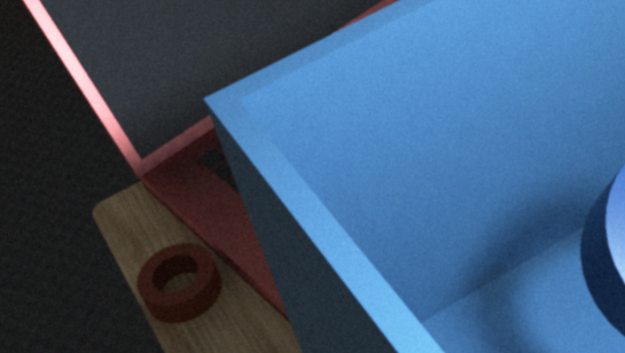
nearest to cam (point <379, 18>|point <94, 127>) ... Point <379, 18>
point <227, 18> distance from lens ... 788 mm
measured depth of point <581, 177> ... 616 mm
